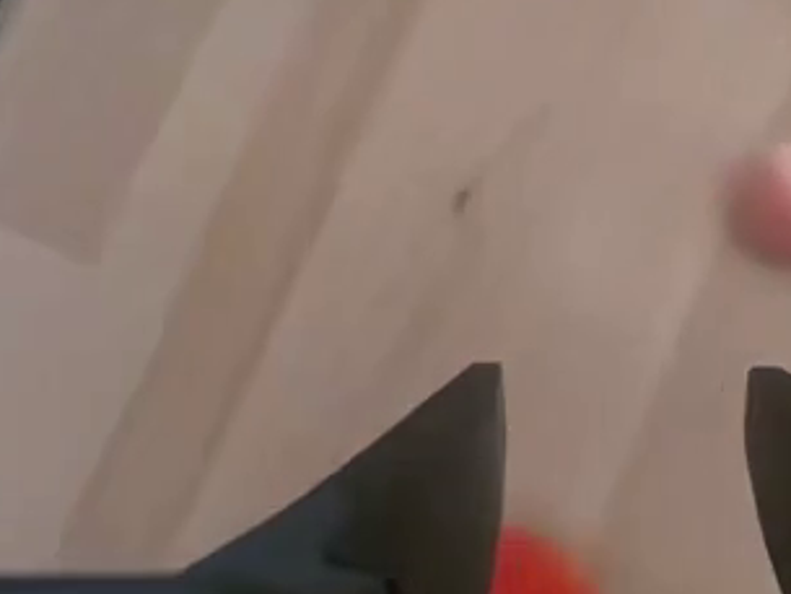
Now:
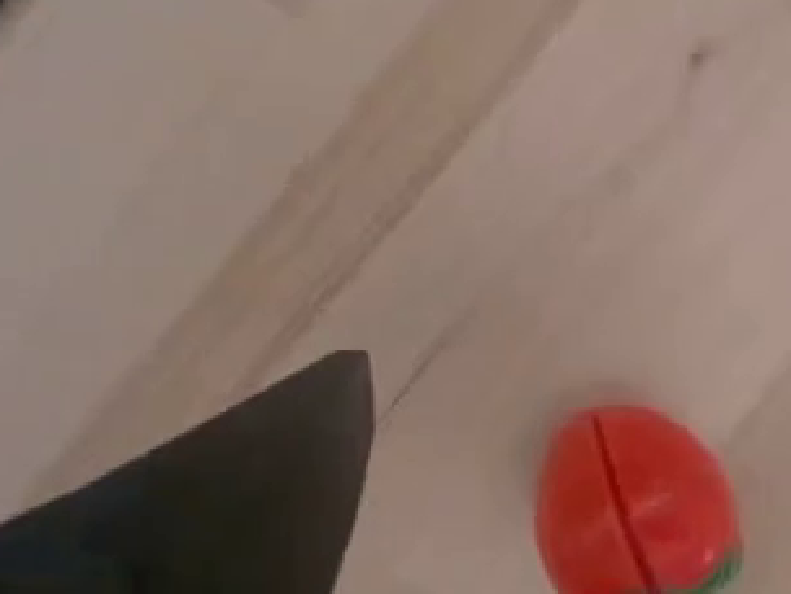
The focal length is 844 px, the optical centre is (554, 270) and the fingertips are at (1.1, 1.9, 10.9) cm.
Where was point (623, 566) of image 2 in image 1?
out of view
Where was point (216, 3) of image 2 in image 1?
[22, 269]
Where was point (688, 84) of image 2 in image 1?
[465, 215]
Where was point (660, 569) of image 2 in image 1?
out of view
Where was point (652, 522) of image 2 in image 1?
out of view
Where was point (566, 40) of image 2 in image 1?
[345, 206]
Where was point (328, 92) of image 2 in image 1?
[140, 313]
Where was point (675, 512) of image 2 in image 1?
out of view
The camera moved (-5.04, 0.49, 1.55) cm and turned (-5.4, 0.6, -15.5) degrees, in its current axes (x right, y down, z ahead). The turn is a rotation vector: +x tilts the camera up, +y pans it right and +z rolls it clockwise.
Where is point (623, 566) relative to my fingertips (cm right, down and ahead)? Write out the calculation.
Match in image 1: out of view, so can't triangulate
Depth ≈ 16.6 cm
Right of the camera = (x − centre x) × depth / focal length = (623 − 554) × 16.6 / 844 = 1.4 cm
Down from the camera = (y − centre y) × depth / focal length = (566 − 270) × 16.6 / 844 = 5.8 cm
Offset = (right, down, depth) − fingertips = (1.4, 5.8, 16.6) − (1.1, 1.9, 10.9) = (0.3, 3.9, 5.7) cm
Would the fingertips close on that exact spot? no
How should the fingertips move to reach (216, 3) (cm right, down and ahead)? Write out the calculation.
Match in image 1: (22, 269)
Lens distortion: small
Corrected for the turn = (22, 269) rotated by (5.4, -0.6, 15.5) degrees = (34, 43)
Shift in x = 34 − 216 = -182 px
Pixels from centre = 34 − 554 = -520 px
Depth = (focal length × move right − pixels from centre × move ahead) / shift = (844 × (-5.04) − (-520) × 1.55) / (-182) = (-4253.76 − (-806)) / (-182) = -3447.76 / (-182) = 18.9 cm
Right of the camera = (x − centre x) × depth / focal length = (216 − 554) × 18.9 / 844 = -7.6 cm
Down from the camera = (y − centre y) × depth / focal length = (3 − 270) × 18.9 / 844 = -6.0 cm
Offset = (right, down, depth) − fingertips = (-7.6, -6.0, 18.9) − (1.1, 1.9, 10.9) = (-8.7, -7.9, 8.0) cm
Would the fingertips close on that exact spot? no
